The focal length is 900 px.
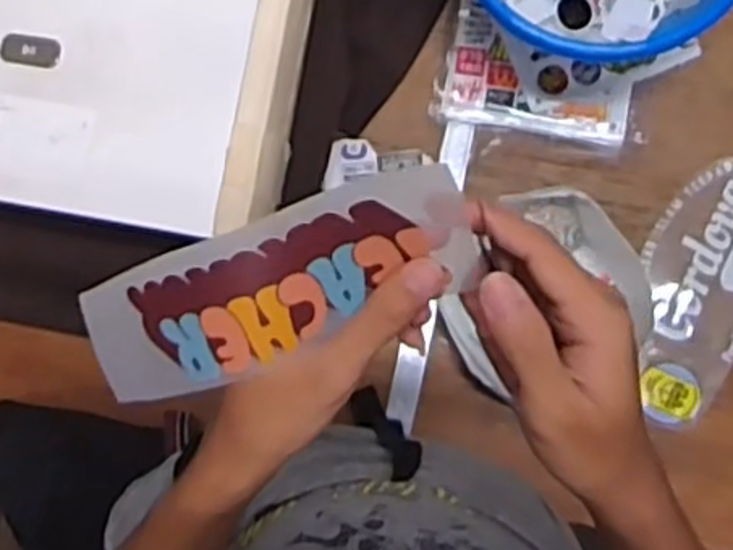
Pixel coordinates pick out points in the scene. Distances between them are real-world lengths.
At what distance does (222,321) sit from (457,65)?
54.1 centimetres

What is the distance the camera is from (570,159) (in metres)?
0.840

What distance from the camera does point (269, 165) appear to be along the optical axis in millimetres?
694

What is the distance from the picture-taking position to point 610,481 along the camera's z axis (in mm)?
387

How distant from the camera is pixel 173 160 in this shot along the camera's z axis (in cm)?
68.3

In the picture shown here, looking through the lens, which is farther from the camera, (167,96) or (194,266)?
(167,96)

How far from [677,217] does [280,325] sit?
21.92 inches

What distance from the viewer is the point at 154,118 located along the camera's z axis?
682mm

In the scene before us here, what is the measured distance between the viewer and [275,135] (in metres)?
0.696

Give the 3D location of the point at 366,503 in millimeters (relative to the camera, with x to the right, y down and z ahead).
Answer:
(0, 136, 536)

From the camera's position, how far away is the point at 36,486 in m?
0.757

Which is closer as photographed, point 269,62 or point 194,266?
point 194,266

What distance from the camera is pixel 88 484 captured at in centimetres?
75.1

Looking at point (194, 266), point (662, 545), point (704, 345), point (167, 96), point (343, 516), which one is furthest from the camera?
point (704, 345)

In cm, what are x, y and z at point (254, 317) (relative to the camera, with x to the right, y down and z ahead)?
(-4.6, 1.8, 37.1)

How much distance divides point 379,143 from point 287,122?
16.1 cm

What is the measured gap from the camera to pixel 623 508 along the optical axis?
15.62 inches

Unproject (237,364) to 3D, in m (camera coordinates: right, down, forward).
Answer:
(-0.055, 0.038, 0.380)

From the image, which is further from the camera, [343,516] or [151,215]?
[151,215]

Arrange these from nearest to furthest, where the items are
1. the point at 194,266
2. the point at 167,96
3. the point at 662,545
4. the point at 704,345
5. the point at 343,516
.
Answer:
the point at 194,266
the point at 662,545
the point at 343,516
the point at 167,96
the point at 704,345

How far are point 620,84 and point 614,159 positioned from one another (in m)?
0.068

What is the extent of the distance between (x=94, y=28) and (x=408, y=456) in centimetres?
40.1

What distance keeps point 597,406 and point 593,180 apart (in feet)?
1.648
